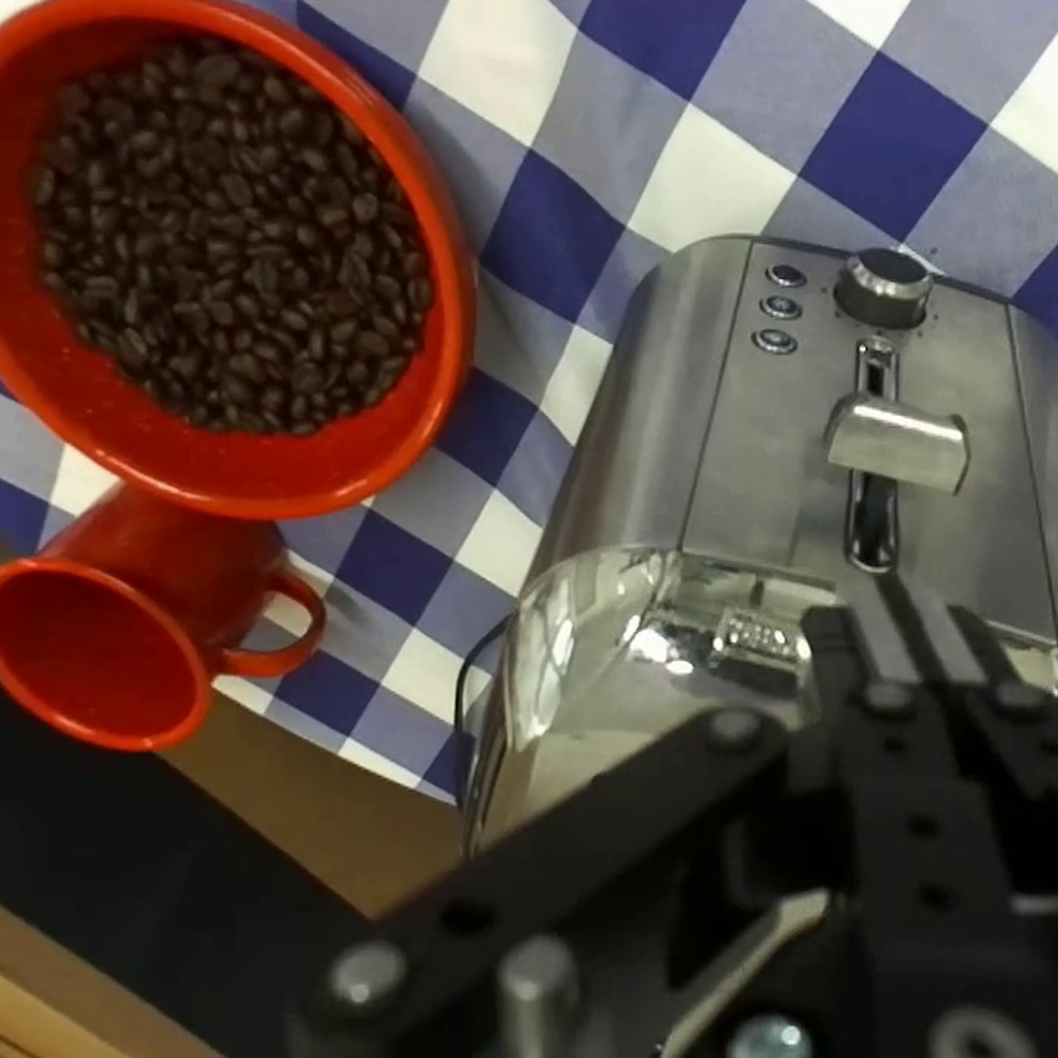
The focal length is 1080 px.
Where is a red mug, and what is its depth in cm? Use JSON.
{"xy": [85, 656], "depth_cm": 43.6}
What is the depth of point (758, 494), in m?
0.246
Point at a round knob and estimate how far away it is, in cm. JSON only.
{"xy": [882, 288], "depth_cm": 30.2}
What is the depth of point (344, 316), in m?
0.356
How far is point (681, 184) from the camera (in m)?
0.350
